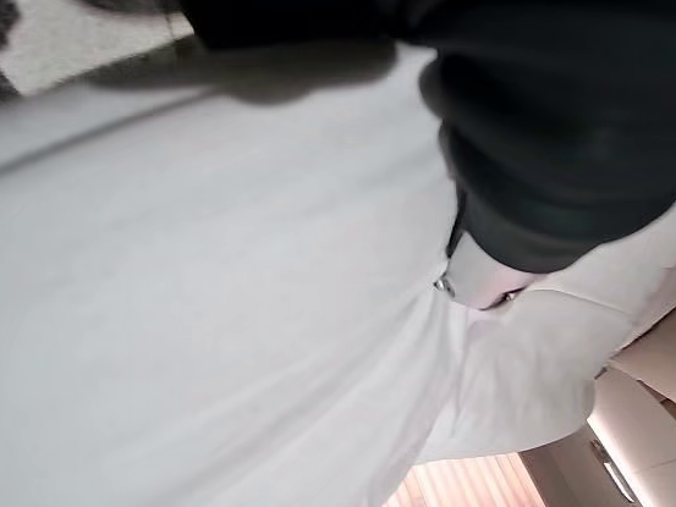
1. In this picture, how far from the camera is the point at (x=674, y=27)? Reply in plain English.
Estimated at 7 centimetres.
2. Please verify whether the lens is less than 20 centimetres from the point at (x=608, y=67). (Y/N)
Y.
3. How far back from the lens is the point at (x=577, y=26)? Reply in plain English.
Roughly 8 centimetres from the viewpoint.
